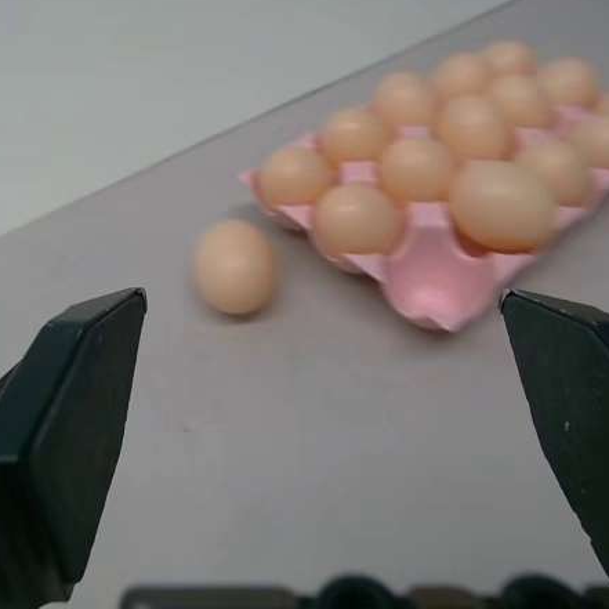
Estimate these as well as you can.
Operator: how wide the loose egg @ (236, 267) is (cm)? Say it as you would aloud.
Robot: Four centimetres.
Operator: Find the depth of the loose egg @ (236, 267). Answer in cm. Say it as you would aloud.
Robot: Twenty-four centimetres.
